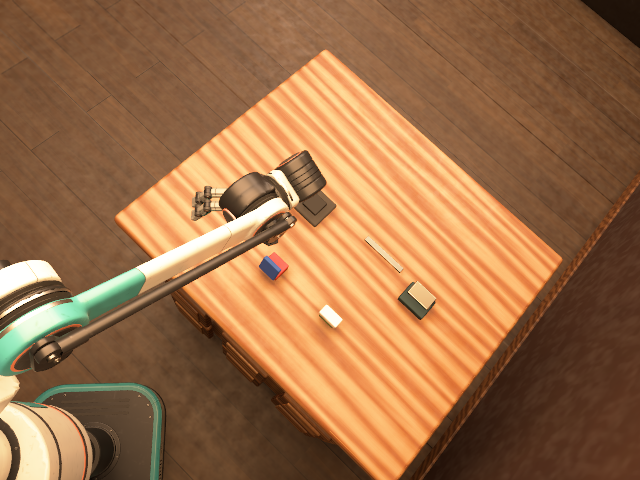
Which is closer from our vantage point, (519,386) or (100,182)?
(519,386)

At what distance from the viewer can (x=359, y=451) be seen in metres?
1.343

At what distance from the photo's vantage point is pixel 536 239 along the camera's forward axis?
163.8 cm

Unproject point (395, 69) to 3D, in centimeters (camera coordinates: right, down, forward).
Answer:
(41.3, -93.3, 282.0)

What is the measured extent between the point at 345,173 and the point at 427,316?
1.635ft

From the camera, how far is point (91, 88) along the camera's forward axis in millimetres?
2477

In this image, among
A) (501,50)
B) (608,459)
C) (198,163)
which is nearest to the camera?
(608,459)

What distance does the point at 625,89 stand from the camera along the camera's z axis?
3.058 metres

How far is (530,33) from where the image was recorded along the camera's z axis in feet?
10.085

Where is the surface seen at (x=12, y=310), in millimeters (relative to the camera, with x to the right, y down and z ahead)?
(-331, 76, 554)

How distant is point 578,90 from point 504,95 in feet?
1.582

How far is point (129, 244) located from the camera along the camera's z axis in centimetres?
226.7

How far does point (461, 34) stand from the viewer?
9.778ft

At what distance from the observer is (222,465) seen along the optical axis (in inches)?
80.64

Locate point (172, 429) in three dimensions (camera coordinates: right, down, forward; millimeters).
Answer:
(-589, 757, 2059)

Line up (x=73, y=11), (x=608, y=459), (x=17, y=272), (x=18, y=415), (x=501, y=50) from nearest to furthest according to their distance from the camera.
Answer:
(x=17, y=272)
(x=18, y=415)
(x=608, y=459)
(x=73, y=11)
(x=501, y=50)

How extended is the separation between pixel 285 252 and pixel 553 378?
1.074m

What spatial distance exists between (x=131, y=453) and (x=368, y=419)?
3.156ft

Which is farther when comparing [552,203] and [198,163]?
[552,203]

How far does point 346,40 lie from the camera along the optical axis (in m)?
2.827

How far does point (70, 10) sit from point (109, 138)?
2.480ft

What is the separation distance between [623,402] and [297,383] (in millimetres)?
869

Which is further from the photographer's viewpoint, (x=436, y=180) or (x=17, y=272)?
(x=436, y=180)
